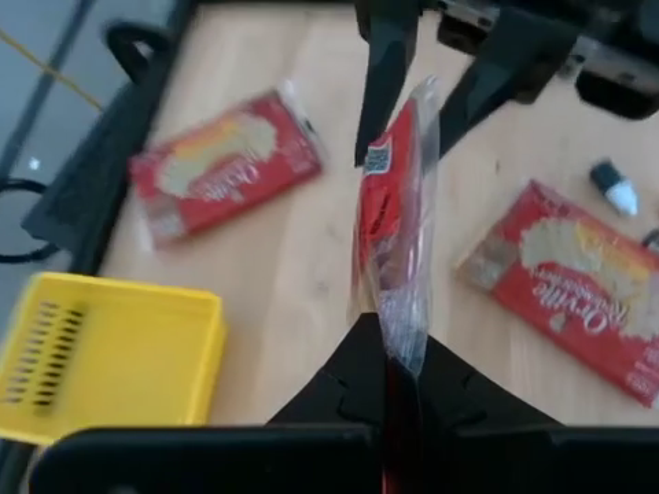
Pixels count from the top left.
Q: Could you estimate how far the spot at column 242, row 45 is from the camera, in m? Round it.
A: The depth is 0.47 metres.
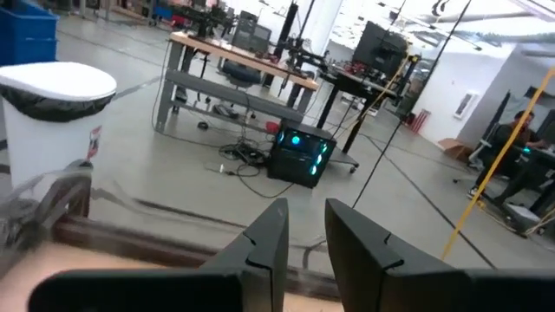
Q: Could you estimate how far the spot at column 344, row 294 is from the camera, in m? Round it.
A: The depth is 0.08 metres.
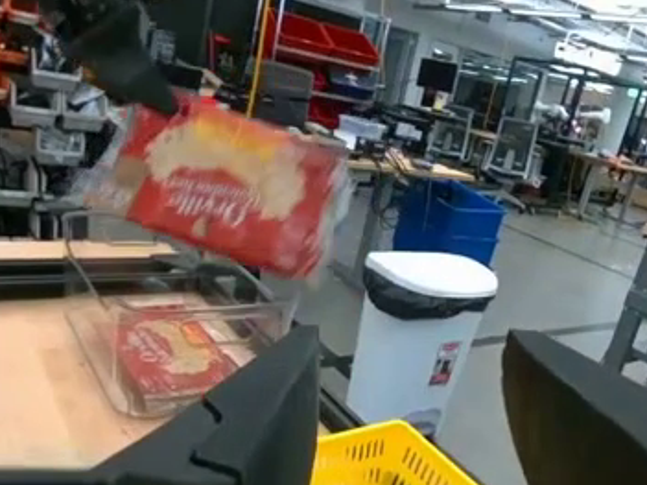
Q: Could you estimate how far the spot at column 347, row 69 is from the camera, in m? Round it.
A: The depth is 5.39 metres.
